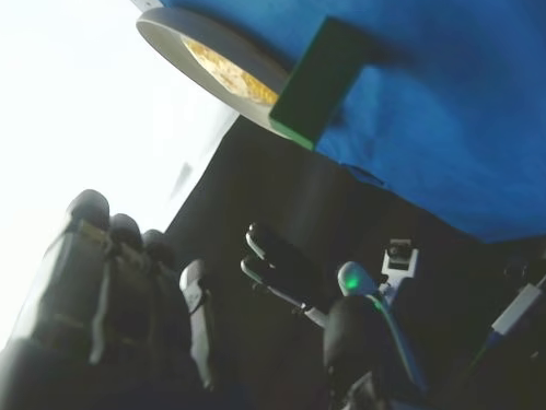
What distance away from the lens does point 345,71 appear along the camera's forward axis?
16.7 cm

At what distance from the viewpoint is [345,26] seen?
0.164 meters

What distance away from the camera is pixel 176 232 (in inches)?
23.68

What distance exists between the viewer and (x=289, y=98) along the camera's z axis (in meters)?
0.169

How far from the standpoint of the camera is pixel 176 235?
1.974ft

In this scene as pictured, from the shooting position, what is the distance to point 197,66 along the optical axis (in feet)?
1.202

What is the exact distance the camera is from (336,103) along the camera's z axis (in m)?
0.170

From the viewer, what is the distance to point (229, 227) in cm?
61.2
